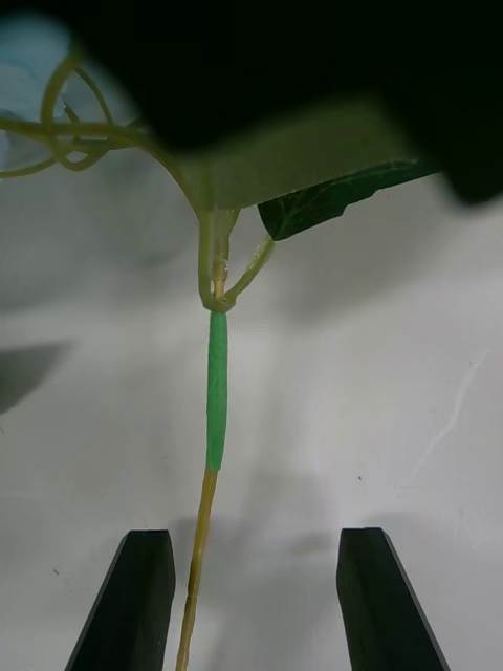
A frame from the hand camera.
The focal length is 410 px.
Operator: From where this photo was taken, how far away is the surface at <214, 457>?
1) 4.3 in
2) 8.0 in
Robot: 1
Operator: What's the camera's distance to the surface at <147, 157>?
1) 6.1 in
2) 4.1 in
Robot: 2
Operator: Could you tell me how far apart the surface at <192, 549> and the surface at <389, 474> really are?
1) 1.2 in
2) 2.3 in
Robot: 2
